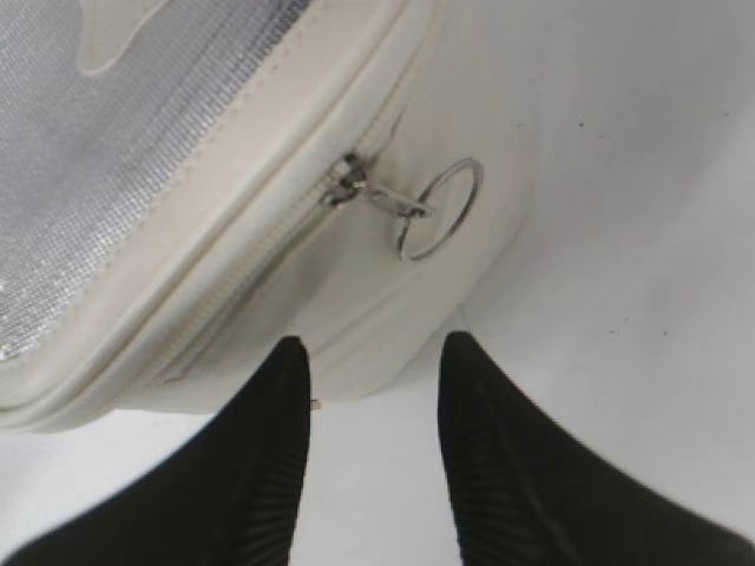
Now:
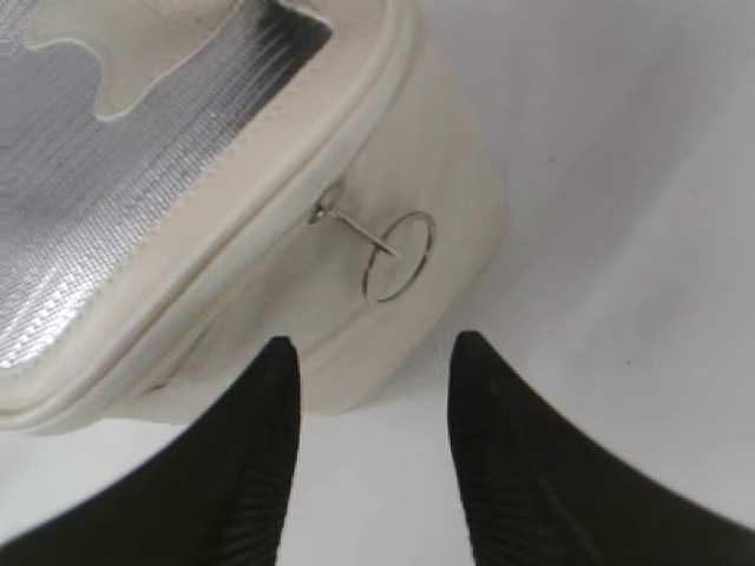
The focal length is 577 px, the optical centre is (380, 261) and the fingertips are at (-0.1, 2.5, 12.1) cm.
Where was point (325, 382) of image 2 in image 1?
[351, 369]
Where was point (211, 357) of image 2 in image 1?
[235, 347]
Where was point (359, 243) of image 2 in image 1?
[393, 212]
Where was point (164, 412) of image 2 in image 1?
[182, 403]
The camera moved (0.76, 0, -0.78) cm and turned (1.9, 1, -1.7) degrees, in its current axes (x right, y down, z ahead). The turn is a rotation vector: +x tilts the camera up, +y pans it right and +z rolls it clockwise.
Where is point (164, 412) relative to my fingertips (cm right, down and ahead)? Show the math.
Same point in image 1: (182, 403)
Lens distortion: small
With the camera's turn undone = (182, 403) rotated by (-1.9, -1, 1.7) degrees = (164, 418)
Disparity in y = 418 - 412 = 6 px, too small to triangulate
Estimated depth ≈ 15.2 cm
Right of the camera = (x - centre x) · depth / focal length = (164 - 380) · 15.2 / 577 = -5.7 cm
Down from the camera = (y - centre y) · depth / focal length = (412 - 261) · 15.2 / 577 = 4.0 cm
Offset = (right, down, depth) - fingertips = (-5.7, 4.0, 15.2) - (-0.1, 2.5, 12.1) = (-5.6, 1.5, 3.1) cm
Between the fingers? no
